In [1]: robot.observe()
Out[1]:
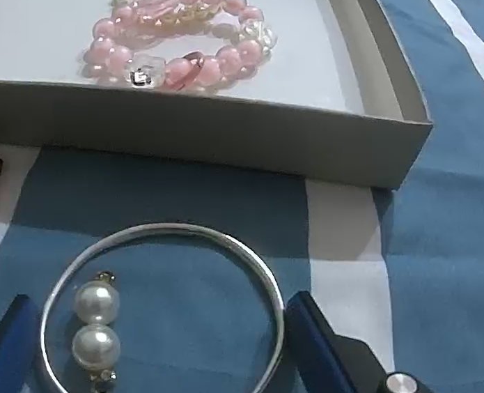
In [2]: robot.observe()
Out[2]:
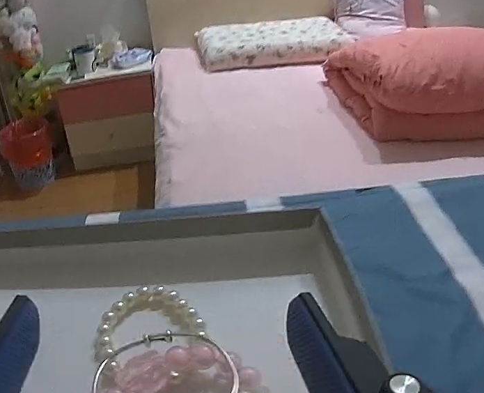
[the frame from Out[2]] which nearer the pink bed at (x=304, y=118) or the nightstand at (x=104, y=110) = pink bed
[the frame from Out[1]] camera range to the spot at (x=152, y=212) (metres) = 0.14
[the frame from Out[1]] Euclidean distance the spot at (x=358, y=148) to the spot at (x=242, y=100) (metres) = 0.04
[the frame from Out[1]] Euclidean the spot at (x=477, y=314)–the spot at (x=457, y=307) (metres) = 0.01
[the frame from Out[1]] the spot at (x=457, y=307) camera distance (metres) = 0.14
